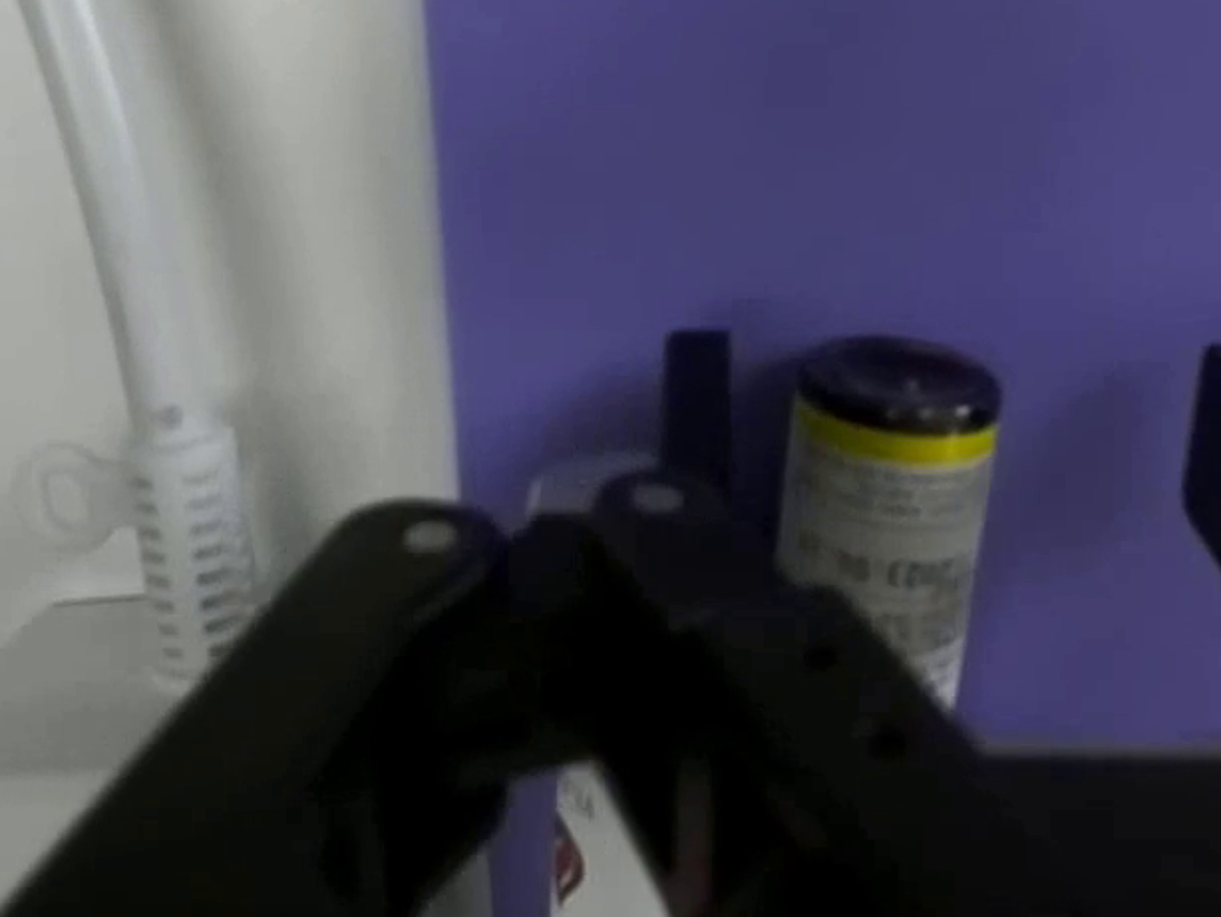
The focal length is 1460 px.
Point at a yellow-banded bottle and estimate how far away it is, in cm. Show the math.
Location: (889, 528)
Endpoints: (780, 499), (982, 530)
Size in the image = √((982 - 780)² + (530 - 499)²) = 204 px
True size ≈ 2.4 cm
Depth = focal length · true size / size in the image = 1460 · 2.4 / 204 = 17.2 cm
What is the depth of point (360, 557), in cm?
11.4
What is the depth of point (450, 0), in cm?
16.9
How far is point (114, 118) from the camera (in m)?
0.16
